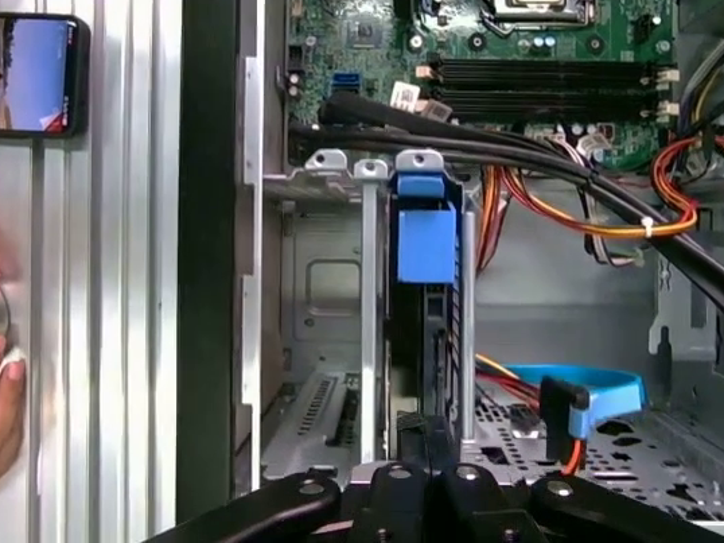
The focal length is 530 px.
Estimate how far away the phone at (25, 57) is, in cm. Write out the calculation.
True size ≈ 8.0 cm
Edge pixels: (25, 14), (25, 136)
Apparent size = 136 - 14 = 122 px
Distance from the camera = focal length * true size / apparent size = 530 * 8.0 / 122 = 34.8 cm
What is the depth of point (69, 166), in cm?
35.8
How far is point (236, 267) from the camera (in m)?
0.182
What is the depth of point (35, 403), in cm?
35.7
